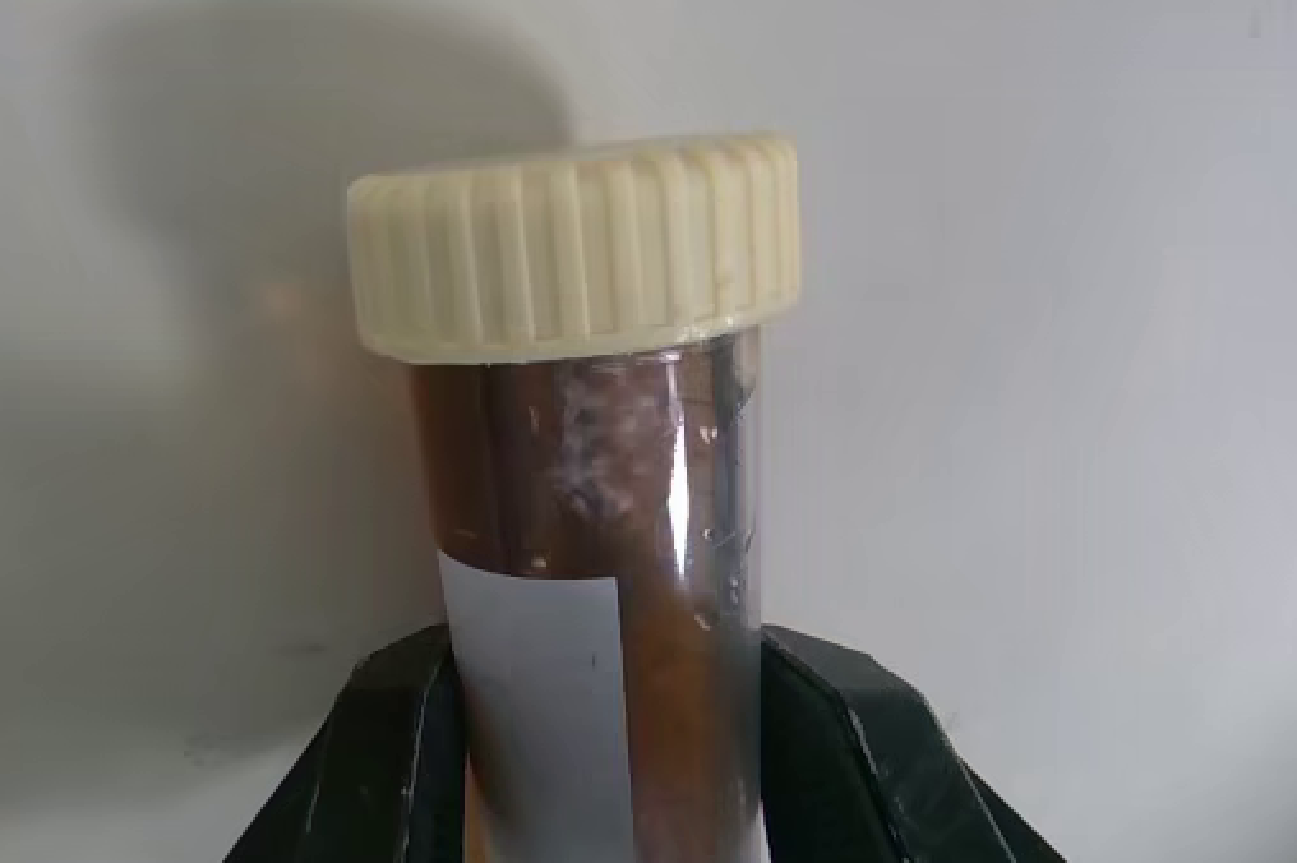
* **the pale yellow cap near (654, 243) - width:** 1.4 centimetres
